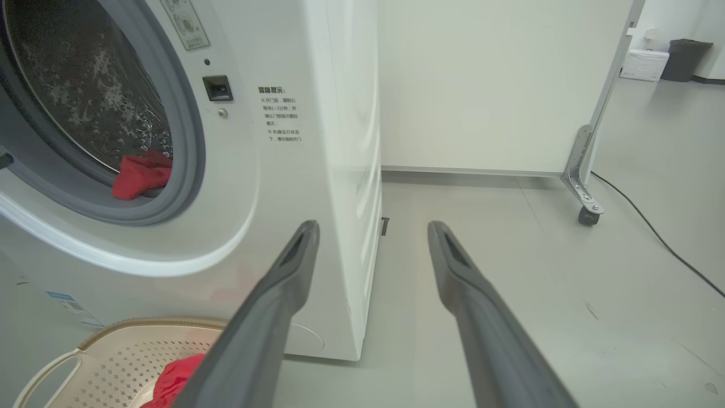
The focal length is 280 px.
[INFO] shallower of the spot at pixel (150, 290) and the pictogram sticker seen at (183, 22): pictogram sticker seen at (183, 22)
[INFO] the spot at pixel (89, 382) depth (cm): 39.6
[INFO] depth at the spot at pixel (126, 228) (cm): 37.7
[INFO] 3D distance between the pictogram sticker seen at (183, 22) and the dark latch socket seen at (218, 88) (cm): 5.3
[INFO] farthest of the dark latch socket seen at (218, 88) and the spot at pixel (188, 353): spot at pixel (188, 353)
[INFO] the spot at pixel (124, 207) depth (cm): 35.9
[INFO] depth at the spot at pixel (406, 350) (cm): 52.7
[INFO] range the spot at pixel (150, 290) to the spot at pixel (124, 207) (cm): 14.6
